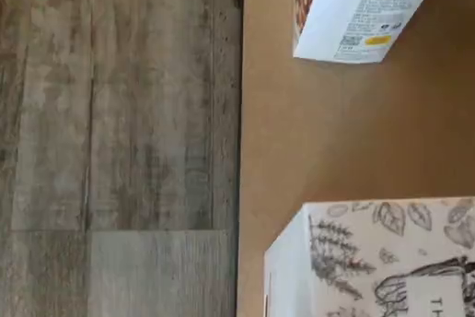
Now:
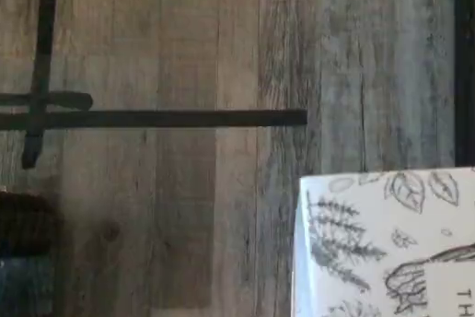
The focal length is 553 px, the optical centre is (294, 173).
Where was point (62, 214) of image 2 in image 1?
out of view
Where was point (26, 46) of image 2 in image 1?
out of view
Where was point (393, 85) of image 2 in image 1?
[144, 80]
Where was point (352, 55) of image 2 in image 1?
[80, 34]
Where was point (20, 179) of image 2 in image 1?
out of view
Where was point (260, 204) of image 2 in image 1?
out of view
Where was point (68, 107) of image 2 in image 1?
out of view
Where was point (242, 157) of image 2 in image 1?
out of view
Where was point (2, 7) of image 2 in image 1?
out of view
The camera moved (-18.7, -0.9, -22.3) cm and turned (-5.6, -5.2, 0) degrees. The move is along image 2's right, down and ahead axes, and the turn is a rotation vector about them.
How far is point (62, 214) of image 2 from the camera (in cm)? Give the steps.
Match in image 1: out of view, so can't triangulate
Depth ~ 60.3 cm
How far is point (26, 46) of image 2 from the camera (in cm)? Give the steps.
Match in image 1: out of view, so can't triangulate
Depth ~ 62.4 cm
